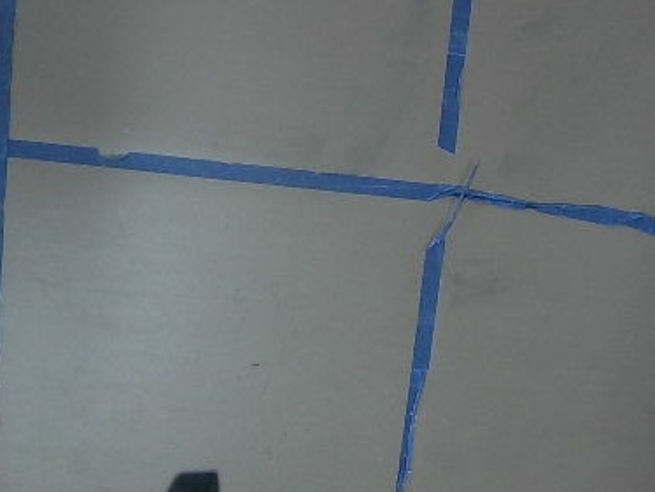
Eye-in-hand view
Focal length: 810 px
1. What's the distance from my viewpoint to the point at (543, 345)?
17.9 inches
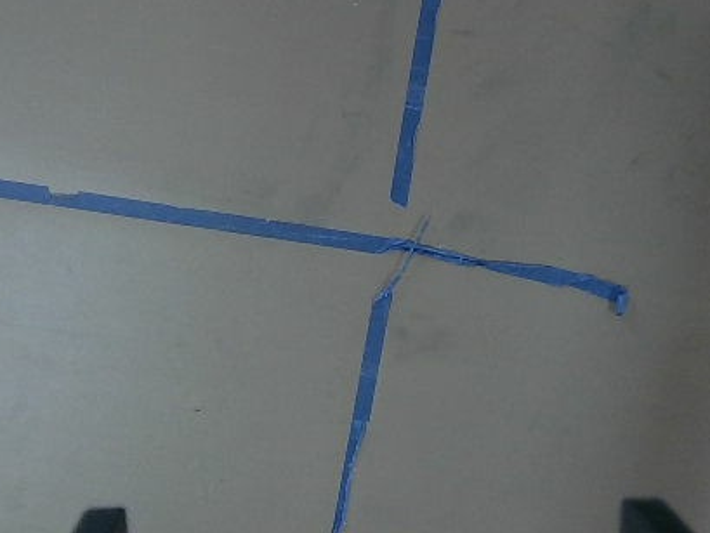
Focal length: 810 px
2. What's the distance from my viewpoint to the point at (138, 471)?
18.1 inches
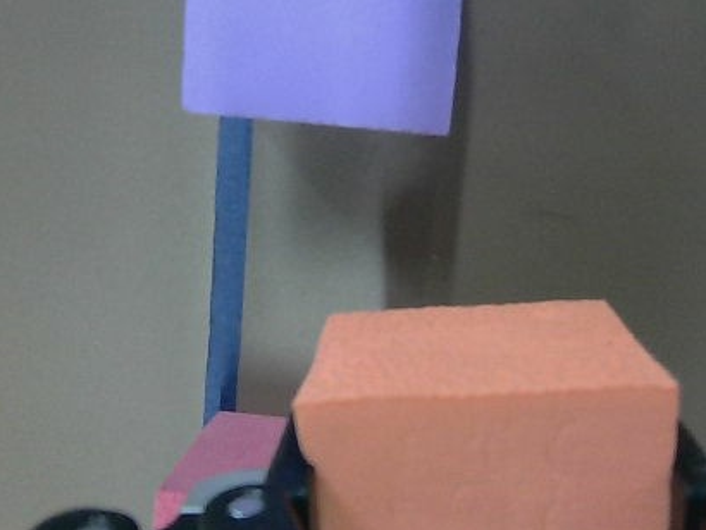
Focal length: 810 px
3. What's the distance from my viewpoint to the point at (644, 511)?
4.7 inches
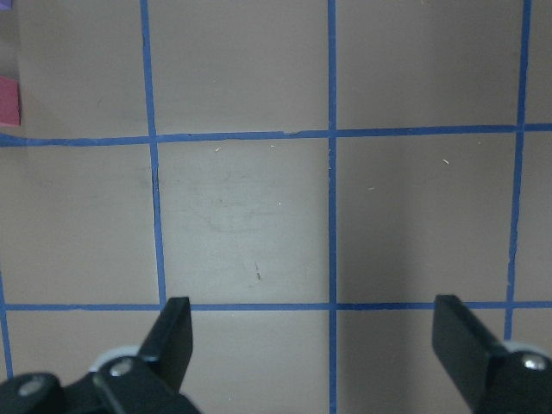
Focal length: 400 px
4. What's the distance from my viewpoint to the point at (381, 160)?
20.9 inches
